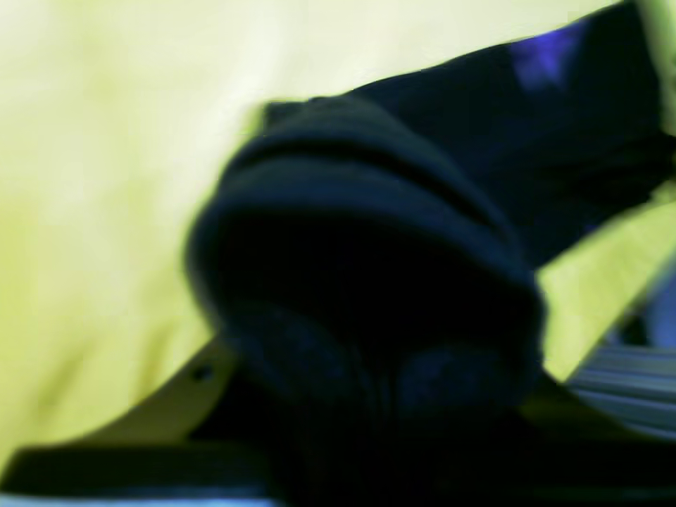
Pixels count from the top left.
What distance separates the spot at <2, 113> from the camera? Answer in a sentence.
Seen from the camera, the spot at <2, 113> lies at a depth of 161 millimetres.

For the log: distance between the spot at <64, 141> and the spot at <191, 178>? Answer in a sentence.
The spot at <64, 141> and the spot at <191, 178> are 51 millimetres apart.

Work out how far the spot at <113, 167> is from the spot at <156, 327>. Answer in a sentence.
From the spot at <113, 167> to the spot at <156, 327> it is 73 millimetres.

Is the spot at <600, 365> less than 600 millimetres out from the lens?
yep

dist the spot at <106, 304> to the spot at <2, 113>? Reply in plain English.
Straight-line distance, the spot at <106, 304> to the spot at <2, 113>: 86 millimetres.

does the camera sit more than 98 millimetres from the spot at <106, 304>
yep

